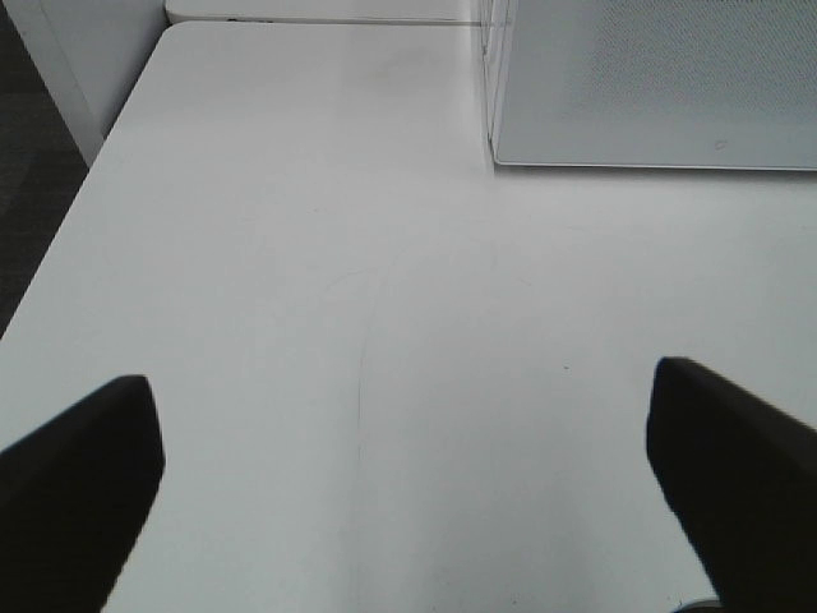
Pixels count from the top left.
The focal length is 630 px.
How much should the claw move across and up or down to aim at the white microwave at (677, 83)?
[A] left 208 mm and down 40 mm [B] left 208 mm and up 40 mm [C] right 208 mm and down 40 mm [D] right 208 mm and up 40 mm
[D] right 208 mm and up 40 mm
